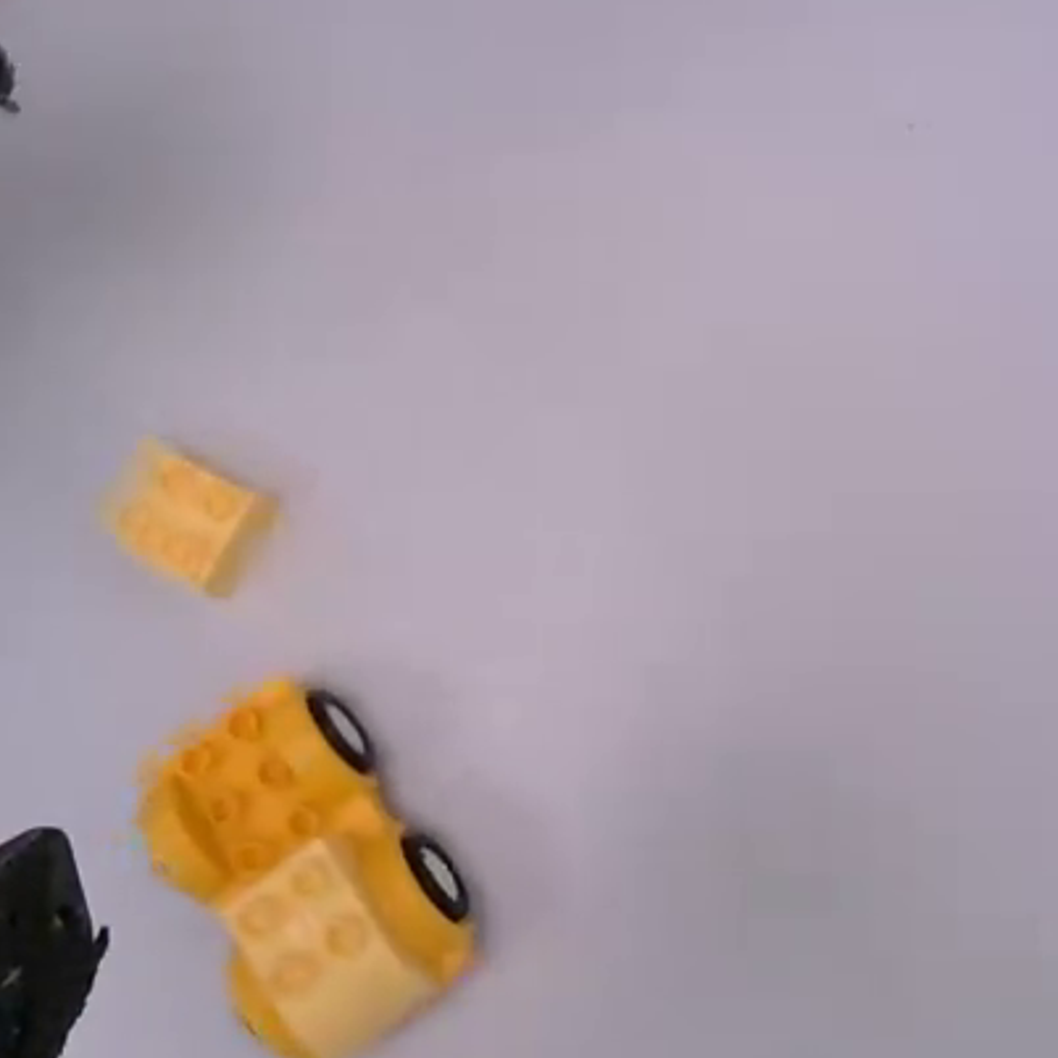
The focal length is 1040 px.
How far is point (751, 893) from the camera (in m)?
0.280
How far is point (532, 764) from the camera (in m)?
0.295
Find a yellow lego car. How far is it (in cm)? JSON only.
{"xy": [267, 819], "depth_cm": 28.0}
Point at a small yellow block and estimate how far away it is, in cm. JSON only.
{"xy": [185, 517], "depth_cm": 30.4}
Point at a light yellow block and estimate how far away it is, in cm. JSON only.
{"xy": [319, 954], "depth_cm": 25.3}
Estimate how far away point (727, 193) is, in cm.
32.7
